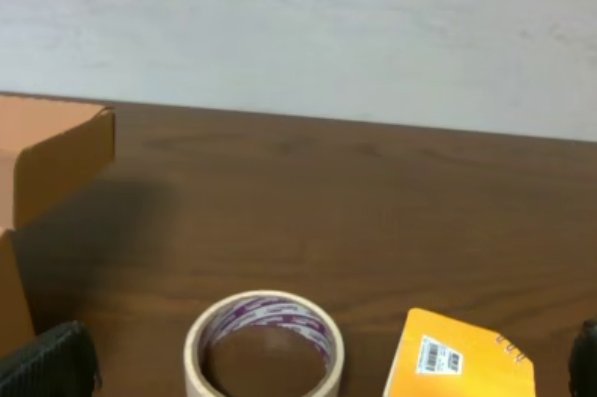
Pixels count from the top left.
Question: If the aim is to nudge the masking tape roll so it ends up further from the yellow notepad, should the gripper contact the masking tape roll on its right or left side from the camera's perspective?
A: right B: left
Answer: A: right

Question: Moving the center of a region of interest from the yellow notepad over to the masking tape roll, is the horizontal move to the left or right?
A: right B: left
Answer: B: left

